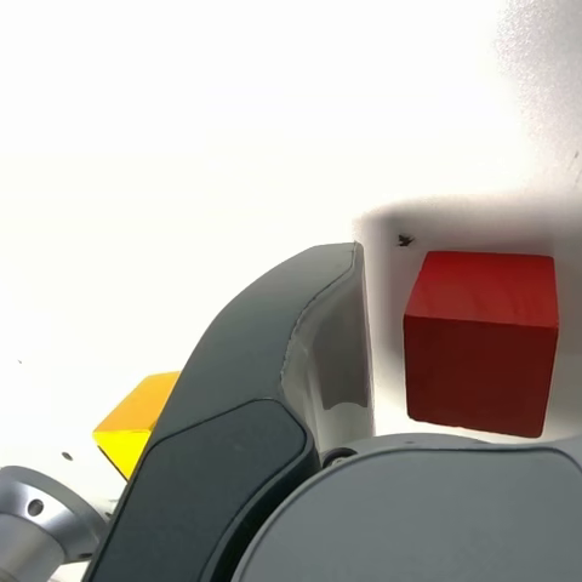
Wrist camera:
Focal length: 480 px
How much length does the red cube have?
1. 55 mm 2. 103 mm 3. 194 mm 4. 366 mm

1.

To grasp the red cube, what opening width is needed?
1. 81 mm 2. 38 mm 3. 8 mm 4. 18 mm

2.

